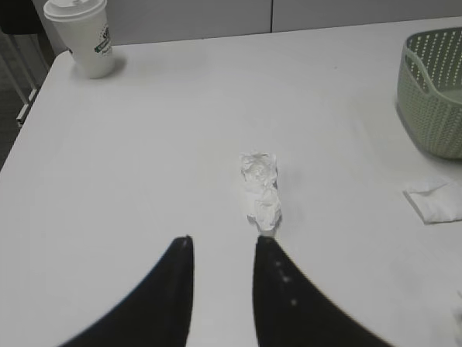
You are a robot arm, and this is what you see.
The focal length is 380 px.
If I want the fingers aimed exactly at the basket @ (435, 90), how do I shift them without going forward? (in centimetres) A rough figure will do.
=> right: 23 cm, up: 0 cm
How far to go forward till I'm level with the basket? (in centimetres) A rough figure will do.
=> 32 cm
